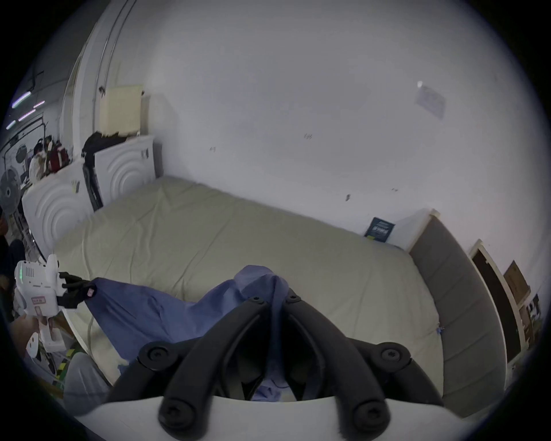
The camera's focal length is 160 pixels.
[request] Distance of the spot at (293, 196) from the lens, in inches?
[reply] 41.3 in
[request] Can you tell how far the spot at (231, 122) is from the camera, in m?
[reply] 0.921 m
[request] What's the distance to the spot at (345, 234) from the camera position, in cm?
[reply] 92.0 cm
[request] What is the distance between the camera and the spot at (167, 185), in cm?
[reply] 100.7 cm
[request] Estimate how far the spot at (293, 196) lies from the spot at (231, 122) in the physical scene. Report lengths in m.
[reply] 0.649 m
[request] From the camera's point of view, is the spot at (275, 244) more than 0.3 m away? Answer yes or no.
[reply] Yes
